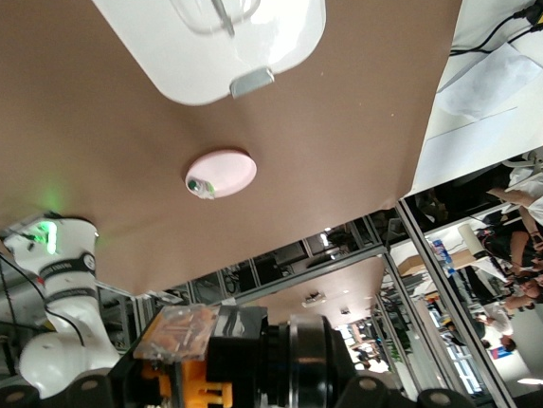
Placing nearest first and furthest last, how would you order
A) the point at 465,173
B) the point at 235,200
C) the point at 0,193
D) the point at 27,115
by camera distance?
the point at 27,115, the point at 0,193, the point at 235,200, the point at 465,173

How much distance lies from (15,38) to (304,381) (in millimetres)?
626

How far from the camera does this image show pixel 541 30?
2.724 feet

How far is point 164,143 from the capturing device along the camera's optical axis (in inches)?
31.36

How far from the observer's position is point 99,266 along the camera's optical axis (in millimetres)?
1191

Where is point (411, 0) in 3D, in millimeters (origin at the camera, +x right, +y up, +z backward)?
(254, 369, -680)

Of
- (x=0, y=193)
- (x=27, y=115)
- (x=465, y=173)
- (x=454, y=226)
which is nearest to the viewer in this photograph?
(x=27, y=115)

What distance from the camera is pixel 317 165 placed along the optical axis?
3.508 ft

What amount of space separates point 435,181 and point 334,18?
98.3 cm

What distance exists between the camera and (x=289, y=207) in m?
1.244

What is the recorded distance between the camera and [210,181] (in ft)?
3.147

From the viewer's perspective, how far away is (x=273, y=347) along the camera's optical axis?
0.126m

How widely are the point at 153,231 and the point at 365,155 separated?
2.219ft

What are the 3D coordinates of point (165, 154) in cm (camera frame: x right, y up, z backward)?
(-23.9, 11.2, -82.7)

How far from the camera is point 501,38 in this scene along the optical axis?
851 mm

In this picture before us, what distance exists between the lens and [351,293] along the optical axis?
2793mm

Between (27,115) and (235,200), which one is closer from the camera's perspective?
(27,115)

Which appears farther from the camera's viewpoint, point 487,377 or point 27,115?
point 487,377

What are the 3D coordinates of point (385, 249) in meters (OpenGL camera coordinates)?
(0.642, -0.256, -2.078)

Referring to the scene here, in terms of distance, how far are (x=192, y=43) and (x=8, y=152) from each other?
0.482m

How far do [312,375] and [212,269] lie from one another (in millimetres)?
1444

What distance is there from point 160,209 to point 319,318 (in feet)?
3.059

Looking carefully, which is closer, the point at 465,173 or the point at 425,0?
the point at 425,0
